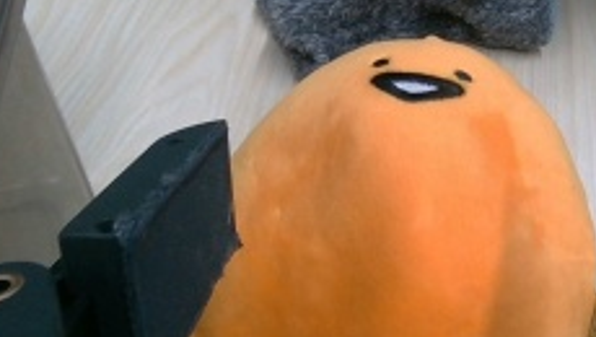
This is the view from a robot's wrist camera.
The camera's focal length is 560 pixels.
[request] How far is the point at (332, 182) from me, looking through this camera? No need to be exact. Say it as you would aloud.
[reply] one hundred fifty millimetres
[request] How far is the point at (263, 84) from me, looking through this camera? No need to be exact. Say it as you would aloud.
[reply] three hundred fifteen millimetres
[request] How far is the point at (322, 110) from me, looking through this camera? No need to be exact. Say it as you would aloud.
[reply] one hundred sixty-nine millimetres
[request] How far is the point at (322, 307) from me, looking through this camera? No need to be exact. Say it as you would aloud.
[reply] one hundred thirty-eight millimetres
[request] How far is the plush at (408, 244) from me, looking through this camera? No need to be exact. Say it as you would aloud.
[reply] one hundred thirty-five millimetres
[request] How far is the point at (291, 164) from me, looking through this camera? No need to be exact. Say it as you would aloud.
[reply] one hundred sixty-three millimetres
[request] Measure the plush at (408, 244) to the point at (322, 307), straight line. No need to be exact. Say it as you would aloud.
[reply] twenty-five millimetres
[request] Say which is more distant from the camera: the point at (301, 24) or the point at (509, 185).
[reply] the point at (301, 24)
